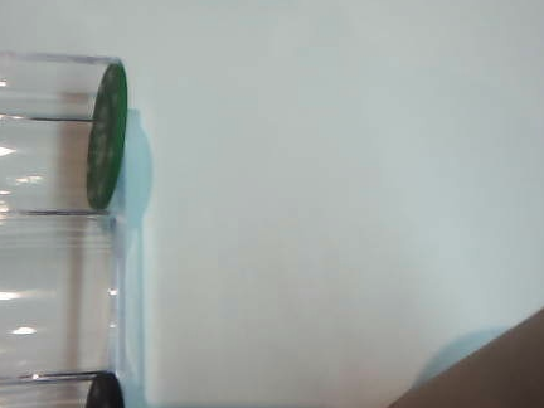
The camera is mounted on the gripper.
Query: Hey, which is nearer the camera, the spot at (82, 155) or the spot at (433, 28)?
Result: The spot at (82, 155)
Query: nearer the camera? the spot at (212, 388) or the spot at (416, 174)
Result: The spot at (212, 388)
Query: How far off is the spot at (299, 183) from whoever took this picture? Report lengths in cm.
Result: About 19 cm
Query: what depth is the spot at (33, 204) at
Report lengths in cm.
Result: About 16 cm
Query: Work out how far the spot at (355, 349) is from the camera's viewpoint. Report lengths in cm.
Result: About 16 cm
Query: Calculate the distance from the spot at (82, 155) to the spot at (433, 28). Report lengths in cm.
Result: About 15 cm
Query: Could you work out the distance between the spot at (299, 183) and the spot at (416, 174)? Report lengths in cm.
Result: About 4 cm
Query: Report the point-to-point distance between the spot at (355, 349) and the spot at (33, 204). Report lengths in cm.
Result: About 10 cm
